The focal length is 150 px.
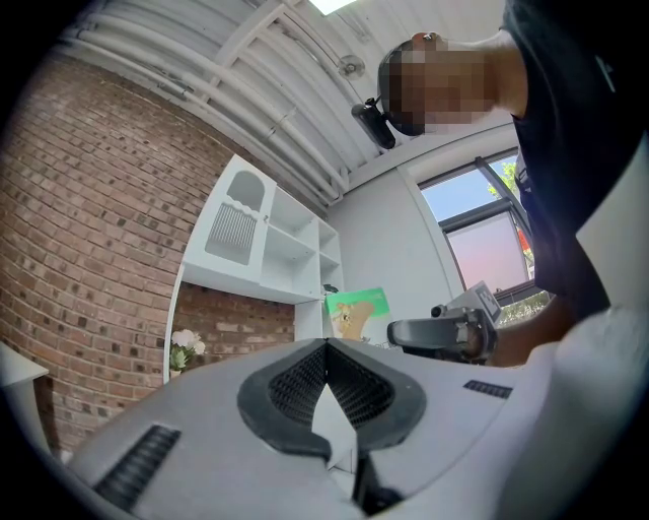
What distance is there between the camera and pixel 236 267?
561mm

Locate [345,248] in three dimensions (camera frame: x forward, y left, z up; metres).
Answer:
(1.747, -0.207, 0.128)

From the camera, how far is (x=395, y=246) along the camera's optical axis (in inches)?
55.14

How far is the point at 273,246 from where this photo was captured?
3.209 feet

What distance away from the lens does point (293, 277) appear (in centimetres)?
112.3

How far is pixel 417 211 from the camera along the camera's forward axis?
1385 mm

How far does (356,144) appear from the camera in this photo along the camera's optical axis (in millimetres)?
1651

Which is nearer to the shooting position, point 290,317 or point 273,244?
point 273,244

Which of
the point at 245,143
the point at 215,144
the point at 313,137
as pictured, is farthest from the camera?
the point at 313,137

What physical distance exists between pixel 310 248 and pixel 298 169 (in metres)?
1.05

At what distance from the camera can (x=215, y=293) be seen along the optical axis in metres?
0.72

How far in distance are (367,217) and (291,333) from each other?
4.691ft

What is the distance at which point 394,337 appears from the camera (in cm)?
13.8

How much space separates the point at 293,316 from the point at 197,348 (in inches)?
28.57

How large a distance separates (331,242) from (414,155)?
4.901ft

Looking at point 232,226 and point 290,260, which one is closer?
point 232,226

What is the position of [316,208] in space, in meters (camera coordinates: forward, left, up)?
(2.011, 0.141, 0.688)

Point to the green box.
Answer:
(358, 311)
